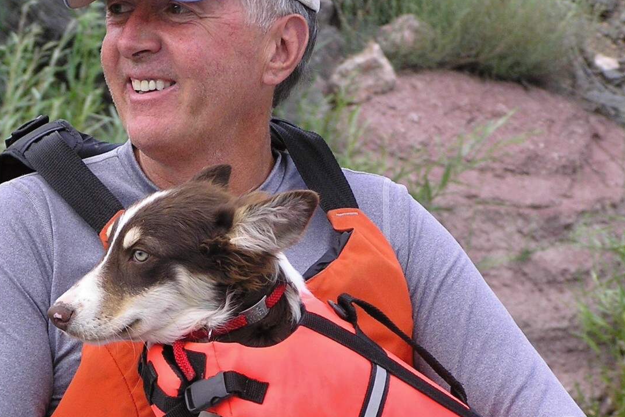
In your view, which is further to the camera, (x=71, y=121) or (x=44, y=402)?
(x=71, y=121)

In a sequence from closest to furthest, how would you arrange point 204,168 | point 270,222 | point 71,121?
point 270,222 → point 204,168 → point 71,121

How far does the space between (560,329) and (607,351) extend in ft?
0.82

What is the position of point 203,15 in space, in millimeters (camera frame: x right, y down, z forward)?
(-276, -489, 2374)

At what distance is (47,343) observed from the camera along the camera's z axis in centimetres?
221

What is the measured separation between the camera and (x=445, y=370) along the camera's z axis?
2.40m

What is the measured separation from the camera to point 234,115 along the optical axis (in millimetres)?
2482

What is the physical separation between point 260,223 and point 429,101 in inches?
159

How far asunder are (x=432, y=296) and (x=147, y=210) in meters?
0.80

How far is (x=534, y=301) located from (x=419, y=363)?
281 centimetres

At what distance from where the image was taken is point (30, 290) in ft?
7.24

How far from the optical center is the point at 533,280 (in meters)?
5.31

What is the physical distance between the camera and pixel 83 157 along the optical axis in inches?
101

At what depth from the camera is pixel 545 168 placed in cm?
585

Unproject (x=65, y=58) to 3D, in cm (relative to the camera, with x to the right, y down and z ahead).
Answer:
(-153, -93, 577)

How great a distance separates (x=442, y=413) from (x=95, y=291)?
814 mm

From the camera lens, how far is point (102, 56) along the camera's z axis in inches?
97.9

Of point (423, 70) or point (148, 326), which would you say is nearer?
point (148, 326)

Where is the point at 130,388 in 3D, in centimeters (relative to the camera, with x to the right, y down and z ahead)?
(-41, 41, 213)

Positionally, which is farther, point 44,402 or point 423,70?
point 423,70

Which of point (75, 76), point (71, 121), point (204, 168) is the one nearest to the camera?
point (204, 168)

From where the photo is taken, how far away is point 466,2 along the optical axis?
6316 mm

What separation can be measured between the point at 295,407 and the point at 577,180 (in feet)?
13.7
